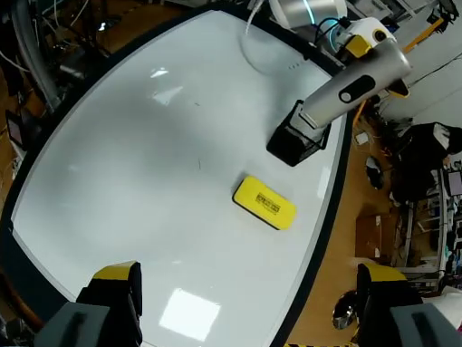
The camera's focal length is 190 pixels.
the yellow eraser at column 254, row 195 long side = 111 mm
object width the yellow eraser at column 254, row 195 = 53 mm
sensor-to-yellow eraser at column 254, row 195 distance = 317 mm
